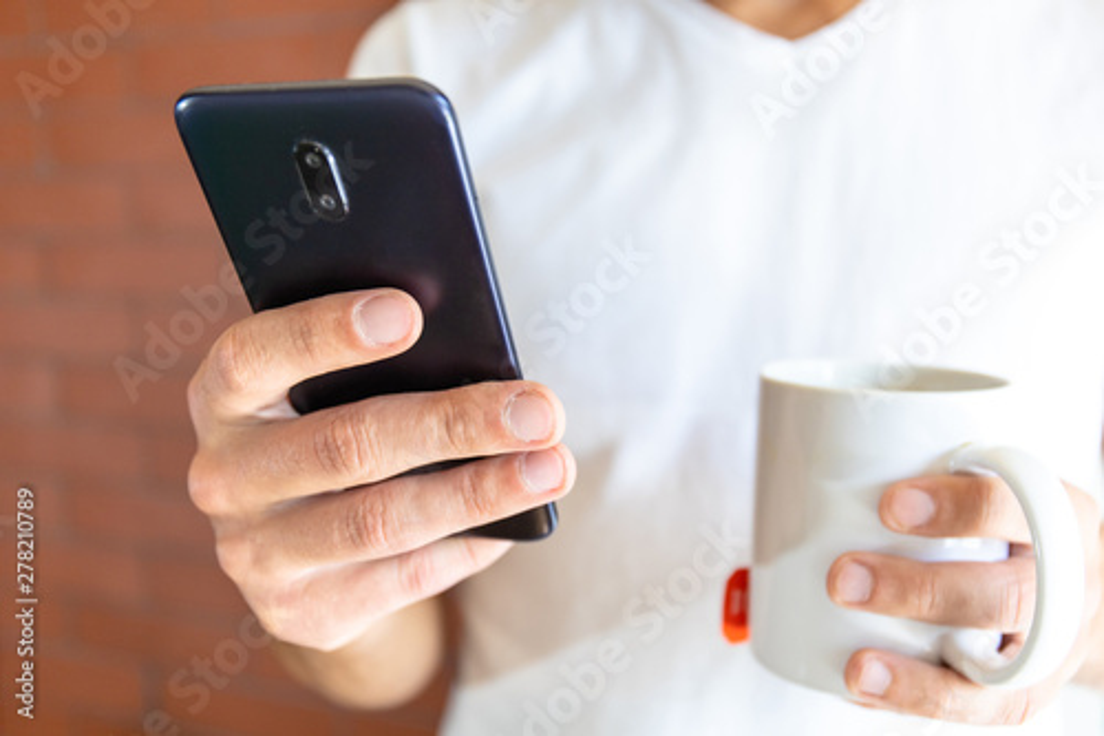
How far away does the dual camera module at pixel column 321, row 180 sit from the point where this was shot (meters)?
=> The dual camera module at pixel column 321, row 180 sits 0.352 m from the camera.
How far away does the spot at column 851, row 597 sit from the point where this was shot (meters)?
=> The spot at column 851, row 597 sits 0.365 m from the camera.
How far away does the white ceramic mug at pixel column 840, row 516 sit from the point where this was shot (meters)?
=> The white ceramic mug at pixel column 840, row 516 sits 0.373 m from the camera.
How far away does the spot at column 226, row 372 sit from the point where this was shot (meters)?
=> The spot at column 226, row 372 sits 0.375 m from the camera.
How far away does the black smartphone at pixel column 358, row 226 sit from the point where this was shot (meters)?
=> The black smartphone at pixel column 358, row 226 sits 0.359 m from the camera.
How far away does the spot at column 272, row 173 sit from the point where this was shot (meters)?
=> The spot at column 272, row 173 sits 0.357 m from the camera.
